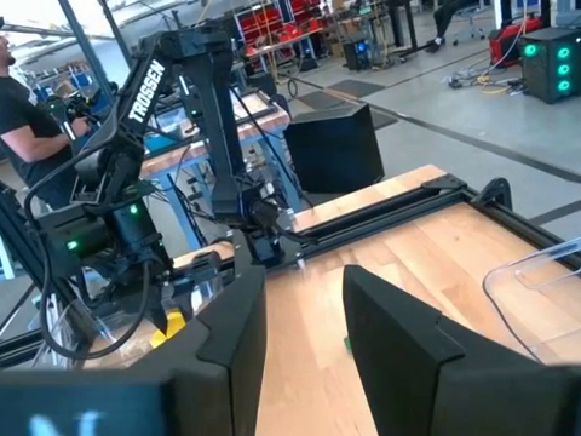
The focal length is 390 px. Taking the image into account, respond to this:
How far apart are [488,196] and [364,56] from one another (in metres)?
5.47

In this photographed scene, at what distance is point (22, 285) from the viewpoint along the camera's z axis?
3054 mm

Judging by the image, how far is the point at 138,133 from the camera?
1.553ft

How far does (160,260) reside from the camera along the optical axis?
49.5cm

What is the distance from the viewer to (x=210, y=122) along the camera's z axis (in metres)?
0.60

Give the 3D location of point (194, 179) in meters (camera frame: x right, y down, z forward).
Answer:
(-0.650, -0.258, 2.596)

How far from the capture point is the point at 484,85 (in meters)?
3.93

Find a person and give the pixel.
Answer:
(10,102)

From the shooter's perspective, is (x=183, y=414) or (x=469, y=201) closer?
(x=183, y=414)

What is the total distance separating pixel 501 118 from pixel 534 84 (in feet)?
1.51

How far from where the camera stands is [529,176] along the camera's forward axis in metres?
2.29

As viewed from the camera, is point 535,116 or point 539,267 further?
point 535,116

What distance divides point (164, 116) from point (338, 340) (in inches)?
76.74

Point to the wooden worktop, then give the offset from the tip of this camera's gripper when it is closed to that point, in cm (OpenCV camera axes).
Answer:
(396,230), offset (17.7, 0.4, 57.3)

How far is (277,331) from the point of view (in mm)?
555

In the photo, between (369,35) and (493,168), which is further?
(369,35)

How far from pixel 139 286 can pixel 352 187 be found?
7.321 ft

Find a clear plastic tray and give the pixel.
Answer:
(571, 285)

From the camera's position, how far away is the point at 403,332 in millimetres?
70

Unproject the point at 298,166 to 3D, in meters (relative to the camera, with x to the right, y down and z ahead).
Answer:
(0.052, -0.364, 2.758)
